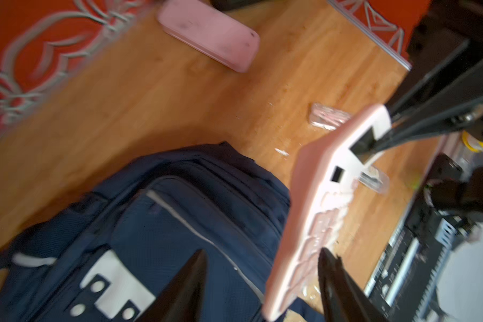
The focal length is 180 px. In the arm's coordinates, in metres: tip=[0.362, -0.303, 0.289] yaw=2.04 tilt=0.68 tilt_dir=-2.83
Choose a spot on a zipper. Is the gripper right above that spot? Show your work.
Zipper: at (152, 195)
Spot straight below the gripper: (243, 217)
Gap right in the picture ≈ -0.134 m
Gap up in the picture ≈ 0.033 m
Picture right, in the arm's axes = (cos(yaw), sin(yaw)) = (cos(2.04), sin(2.04)) = (-0.452, 0.892)
Picture up, in the arm's axes = (-sin(yaw), cos(yaw)) = (-0.892, -0.452)
Move = gap right · picture right + gap up · picture up = -0.134 · (-0.452, 0.892) + 0.033 · (-0.892, -0.452) = (0.031, -0.134) m
Goal = tip + move = (0.362, -0.303) + (0.031, -0.134) = (0.393, -0.437) m
Distance to move = √(0.031² + (-0.134)²) = 0.138 m
Lined up (within 0.02 m)? 0.138 ≥ 0.02, so no
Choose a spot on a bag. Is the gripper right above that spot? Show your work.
Bag: at (93, 263)
Spot straight below the gripper: (243, 217)
Gap right in the picture ≈ -0.223 m
Gap up in the picture ≈ -0.060 m
Picture right, in the arm's axes = (cos(yaw), sin(yaw)) = (cos(2.04), sin(2.04)) = (-0.452, 0.892)
Picture up, in the arm's axes = (-sin(yaw), cos(yaw)) = (-0.892, -0.452)
Move = gap right · picture right + gap up · picture up = -0.223 · (-0.452, 0.892) + (-0.060) · (-0.892, -0.452) = (0.154, -0.172) m
Goal = tip + move = (0.362, -0.303) + (0.154, -0.172) = (0.516, -0.475) m
Distance to move = √(0.154² + (-0.172)²) = 0.231 m
Lined up (within 0.02 m)? 0.231 ≥ 0.02, so no
